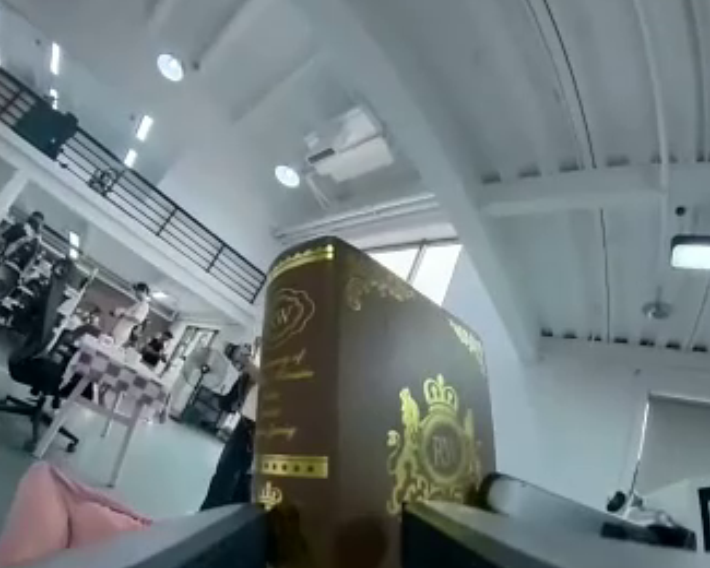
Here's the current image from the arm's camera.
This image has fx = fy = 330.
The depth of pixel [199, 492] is 216.4 cm.
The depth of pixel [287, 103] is 570.4 cm.
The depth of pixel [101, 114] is 523.6 cm.
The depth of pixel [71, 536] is 38.7 cm.
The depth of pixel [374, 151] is 510.0 cm.
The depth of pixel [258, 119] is 625.5 cm.
